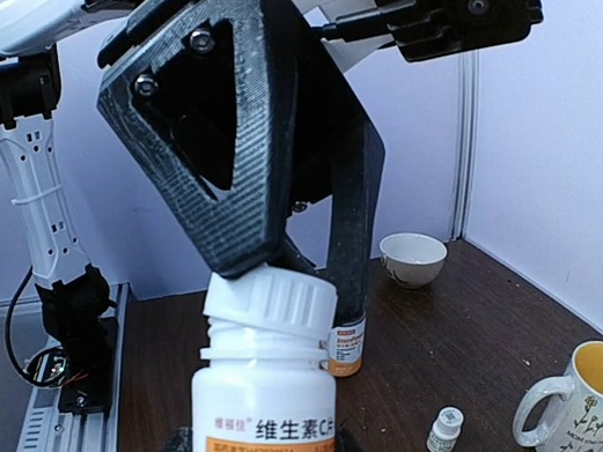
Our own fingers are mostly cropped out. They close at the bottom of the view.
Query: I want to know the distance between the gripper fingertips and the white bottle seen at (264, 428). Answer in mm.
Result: about 32 millimeters
